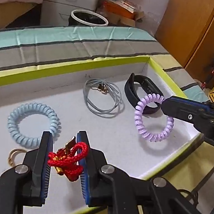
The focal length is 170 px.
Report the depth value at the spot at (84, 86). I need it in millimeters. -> 220mm
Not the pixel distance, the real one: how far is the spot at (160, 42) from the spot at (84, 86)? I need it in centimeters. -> 137.0cm
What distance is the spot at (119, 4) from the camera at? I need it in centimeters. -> 121.3cm
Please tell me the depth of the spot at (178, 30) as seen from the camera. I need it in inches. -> 41.2in
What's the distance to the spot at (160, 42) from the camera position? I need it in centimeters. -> 137.7cm
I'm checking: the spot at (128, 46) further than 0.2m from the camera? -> Yes
